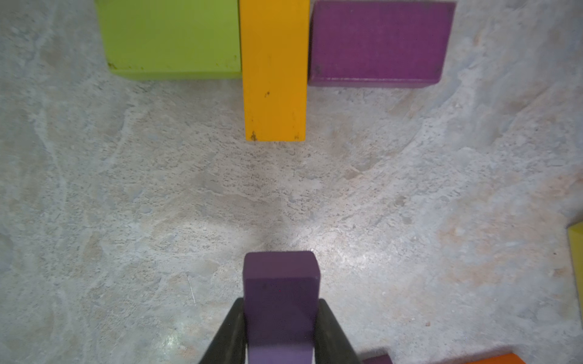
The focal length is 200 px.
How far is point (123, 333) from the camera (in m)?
0.151
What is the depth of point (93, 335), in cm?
15.2
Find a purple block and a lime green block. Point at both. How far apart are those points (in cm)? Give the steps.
Purple block: pixel (379, 43), depth ≈ 8.7 cm
Lime green block: pixel (167, 39), depth ≈ 8.8 cm
Offset in the image plane ≈ 9.1 cm
Depth offset = 8.8 - 8.7 = 0.1 cm
Total distance = sqrt(offset in the image plane^2 + depth offset^2) = sqrt(9.1^2 + 0.1^2) = 9.1 cm
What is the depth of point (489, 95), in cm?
10.4
